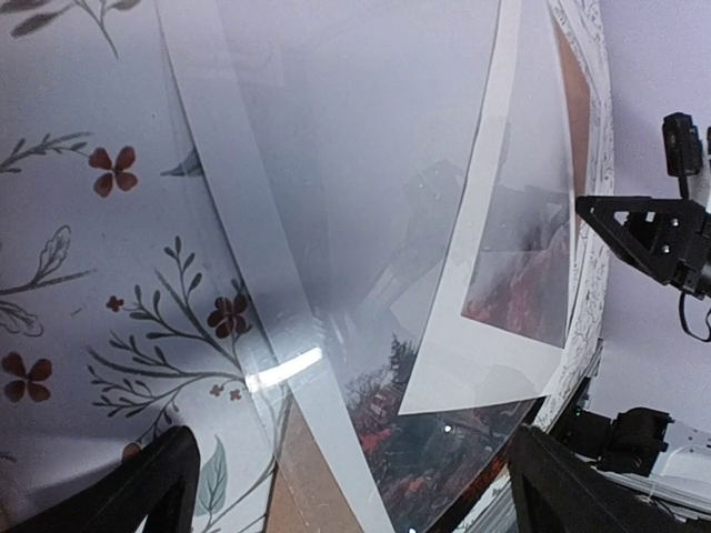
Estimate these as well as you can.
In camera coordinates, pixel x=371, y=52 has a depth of 12.0 cm.
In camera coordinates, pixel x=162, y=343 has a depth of 8.8 cm.
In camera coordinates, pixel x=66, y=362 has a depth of 7.1 cm.
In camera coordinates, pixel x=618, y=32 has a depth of 40.8 cm.
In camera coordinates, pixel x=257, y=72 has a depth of 9.5 cm.
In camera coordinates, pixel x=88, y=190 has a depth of 7.1 cm.
